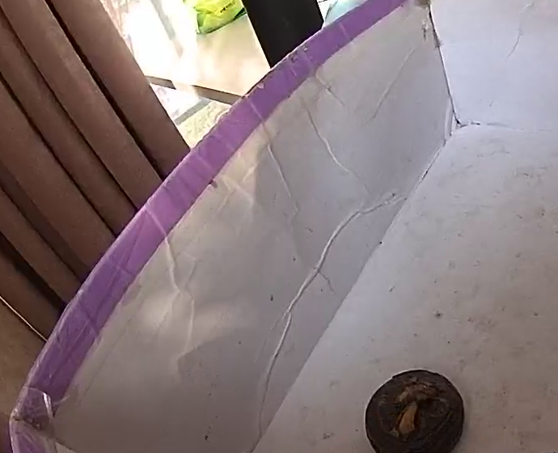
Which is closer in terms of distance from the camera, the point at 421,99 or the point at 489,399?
the point at 489,399

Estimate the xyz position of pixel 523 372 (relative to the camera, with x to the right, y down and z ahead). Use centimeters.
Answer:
(10.2, 6.0, 18.5)

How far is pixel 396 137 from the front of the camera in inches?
11.08

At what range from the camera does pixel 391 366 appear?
21.8 centimetres

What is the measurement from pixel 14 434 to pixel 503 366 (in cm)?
19.0

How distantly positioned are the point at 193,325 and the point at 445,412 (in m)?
0.104

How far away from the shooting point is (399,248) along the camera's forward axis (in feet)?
0.884

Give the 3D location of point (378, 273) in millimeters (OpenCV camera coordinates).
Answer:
(53, 25, 263)

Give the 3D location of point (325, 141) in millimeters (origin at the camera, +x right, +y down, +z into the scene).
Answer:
(22, -42, 245)

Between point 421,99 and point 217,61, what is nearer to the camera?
point 421,99

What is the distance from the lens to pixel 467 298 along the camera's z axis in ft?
0.743

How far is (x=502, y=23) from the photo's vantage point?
26.1cm

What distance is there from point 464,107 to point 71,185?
561mm

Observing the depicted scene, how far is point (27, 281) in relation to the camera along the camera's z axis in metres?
0.701

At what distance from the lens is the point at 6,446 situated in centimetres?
37.2

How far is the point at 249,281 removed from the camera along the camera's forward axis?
8.55 inches

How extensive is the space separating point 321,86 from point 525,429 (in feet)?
0.593

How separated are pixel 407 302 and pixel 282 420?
8.5cm

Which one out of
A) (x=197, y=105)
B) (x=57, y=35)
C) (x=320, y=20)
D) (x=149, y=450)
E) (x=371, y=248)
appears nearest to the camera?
(x=149, y=450)

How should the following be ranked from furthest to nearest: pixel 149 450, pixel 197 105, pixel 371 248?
pixel 197 105, pixel 371 248, pixel 149 450

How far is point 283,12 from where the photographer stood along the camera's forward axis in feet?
1.430

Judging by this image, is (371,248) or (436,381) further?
(371,248)

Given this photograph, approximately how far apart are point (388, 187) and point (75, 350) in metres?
0.194
